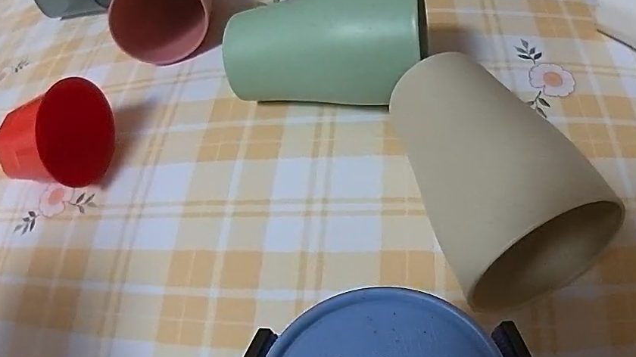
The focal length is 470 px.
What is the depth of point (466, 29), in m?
0.294
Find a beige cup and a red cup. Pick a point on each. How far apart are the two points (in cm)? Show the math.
Beige cup: pixel (519, 207), depth ≈ 15.0 cm
Red cup: pixel (64, 135), depth ≈ 22.6 cm
Difference across the image ≈ 23.7 cm
Depth difference = 22.6 - 15.0 = 7.6 cm
Total distance = sqrt(difference across the image^2 + depth difference^2) = sqrt(23.7^2 + 7.6^2) = 24.9 cm
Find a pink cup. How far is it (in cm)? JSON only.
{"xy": [161, 6], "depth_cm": 30.2}
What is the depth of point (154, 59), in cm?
29.2
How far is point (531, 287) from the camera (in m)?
0.203
